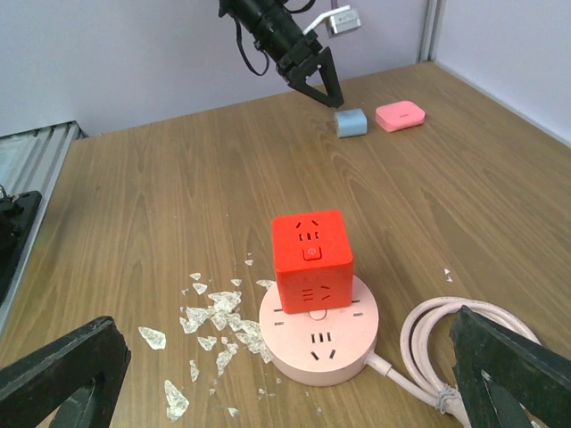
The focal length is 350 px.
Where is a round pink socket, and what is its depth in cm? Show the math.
Position in the image: (319, 348)
Opposite edges: (264, 340), (378, 326)
Apparent size = √((378 - 264)² + (340 - 326)²) = 115 px
Physical size ≈ 9.2 cm
Distance from the camera = focal length · physical size / apparent size = 350 · 9.2 / 115 = 28.0 cm
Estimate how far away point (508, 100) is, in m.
0.57
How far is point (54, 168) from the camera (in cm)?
55.6
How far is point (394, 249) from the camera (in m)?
0.37
